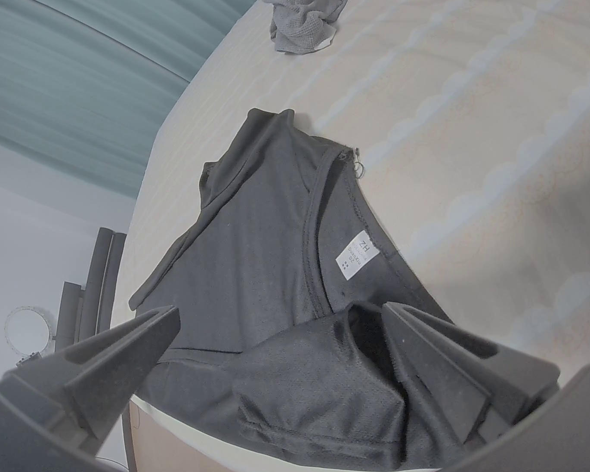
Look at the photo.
Question: At what distance from the camera does the point at x=115, y=193 appear?
[a] 133.9 centimeters
[b] 86.9 centimeters
[c] 206.3 centimeters
Answer: [c]

Question: The point at x=148, y=54 or the point at x=394, y=11, which one's closer?
[a] the point at x=148, y=54
[b] the point at x=394, y=11
Answer: [b]

Question: Which is the more distant of the point at x=157, y=29 and the point at x=264, y=222?
[a] the point at x=157, y=29
[b] the point at x=264, y=222
Answer: [a]

Question: Which has the larger depth value, the point at x=169, y=108 or the point at x=337, y=15?
[a] the point at x=337, y=15
[b] the point at x=169, y=108
Answer: [b]

Question: Can you estimate how far the point at x=157, y=29 is from the point at x=337, y=15?
[a] 95.9 centimeters
[b] 143.2 centimeters
Answer: [b]

Question: Distance, the point at x=169, y=108 to the point at x=264, y=222?
[a] 28.5 centimeters
[b] 96.1 centimeters
[c] 52.3 centimeters
[d] 176.5 centimeters
Answer: [d]

